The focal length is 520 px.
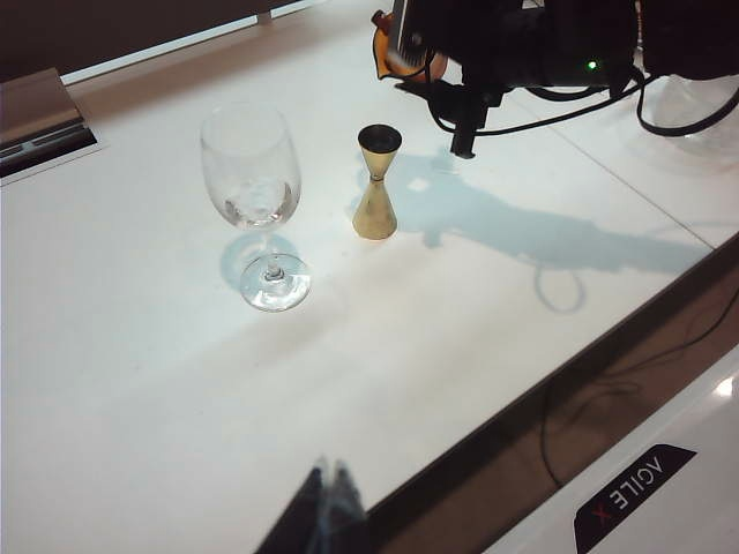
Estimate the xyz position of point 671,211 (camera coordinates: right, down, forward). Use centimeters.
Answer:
(35.6, -8.1, 64.2)

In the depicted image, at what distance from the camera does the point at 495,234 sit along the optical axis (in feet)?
2.006

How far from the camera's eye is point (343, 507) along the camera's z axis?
43.4cm

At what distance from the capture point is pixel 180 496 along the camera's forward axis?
1.427 feet

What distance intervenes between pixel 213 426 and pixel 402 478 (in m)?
0.174

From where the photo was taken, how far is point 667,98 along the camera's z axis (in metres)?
0.706

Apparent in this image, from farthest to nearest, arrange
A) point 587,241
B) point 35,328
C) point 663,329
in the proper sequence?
point 663,329
point 587,241
point 35,328

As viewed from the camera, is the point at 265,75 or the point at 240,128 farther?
the point at 265,75

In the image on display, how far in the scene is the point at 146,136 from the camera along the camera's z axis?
0.686 meters

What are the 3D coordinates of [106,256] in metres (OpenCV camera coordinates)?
(-0.296, -0.024, 0.572)

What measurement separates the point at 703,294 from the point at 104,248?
3.769 feet

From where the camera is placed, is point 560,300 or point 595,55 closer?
point 595,55

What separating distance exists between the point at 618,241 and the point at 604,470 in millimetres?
277

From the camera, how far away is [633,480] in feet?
1.420

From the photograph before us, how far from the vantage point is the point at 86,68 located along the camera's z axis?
72.5 cm

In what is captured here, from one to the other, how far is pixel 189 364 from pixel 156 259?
139mm

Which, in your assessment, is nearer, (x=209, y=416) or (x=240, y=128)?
(x=240, y=128)

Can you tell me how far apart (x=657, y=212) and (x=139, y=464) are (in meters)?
0.622

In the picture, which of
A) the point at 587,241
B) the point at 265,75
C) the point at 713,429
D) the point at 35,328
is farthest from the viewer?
the point at 265,75

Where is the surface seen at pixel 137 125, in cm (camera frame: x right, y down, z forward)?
(-32.0, -20.3, 69.9)

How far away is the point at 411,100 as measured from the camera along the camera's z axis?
75.0 cm

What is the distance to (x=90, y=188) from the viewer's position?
0.630m

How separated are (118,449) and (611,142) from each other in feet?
2.243
